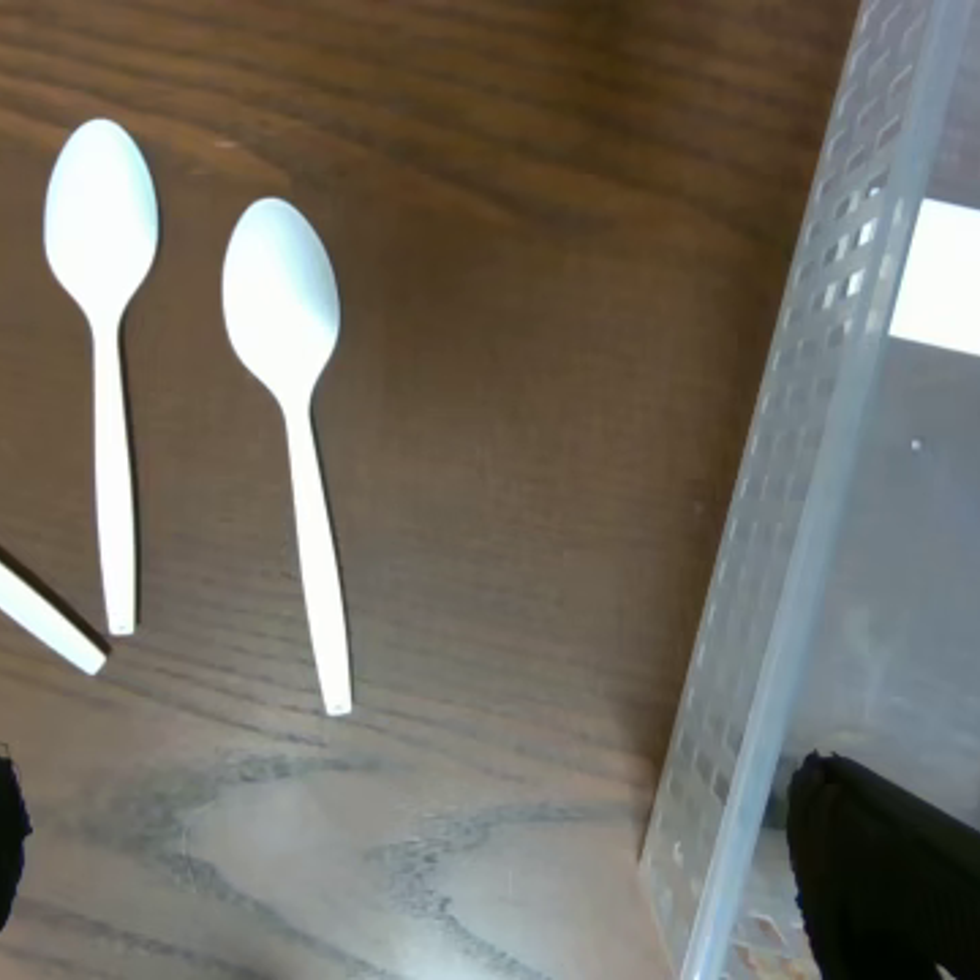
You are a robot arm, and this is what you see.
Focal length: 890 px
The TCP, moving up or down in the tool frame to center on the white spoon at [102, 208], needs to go 2.9 cm up.
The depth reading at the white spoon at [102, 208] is 28.6 cm.
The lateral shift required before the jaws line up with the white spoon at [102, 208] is 9.6 cm left.
